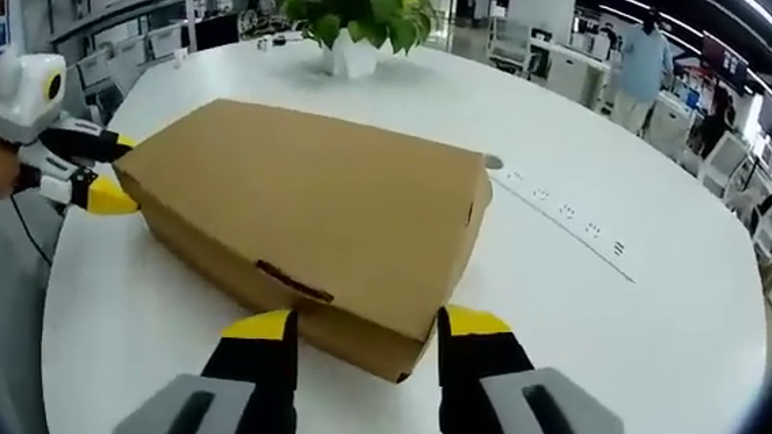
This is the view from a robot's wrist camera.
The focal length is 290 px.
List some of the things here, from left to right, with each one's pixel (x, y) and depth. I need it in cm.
- white storage bin: [163, 42], 163.6 cm
- white office chair: [509, 45], 261.0 cm

